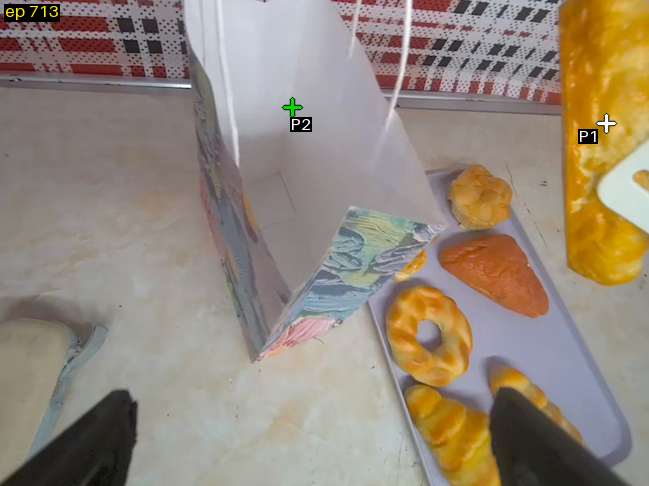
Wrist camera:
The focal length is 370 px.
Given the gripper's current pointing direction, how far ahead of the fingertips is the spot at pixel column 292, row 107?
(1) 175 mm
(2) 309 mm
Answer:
(2)
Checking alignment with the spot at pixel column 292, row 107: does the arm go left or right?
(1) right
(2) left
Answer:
(2)
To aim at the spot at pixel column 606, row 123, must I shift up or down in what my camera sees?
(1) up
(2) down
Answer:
(1)
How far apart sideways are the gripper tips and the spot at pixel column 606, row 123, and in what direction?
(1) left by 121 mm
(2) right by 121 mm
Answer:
(2)
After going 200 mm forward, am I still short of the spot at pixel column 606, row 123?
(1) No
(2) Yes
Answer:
(1)
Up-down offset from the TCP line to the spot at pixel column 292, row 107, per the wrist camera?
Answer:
Up by 3 mm
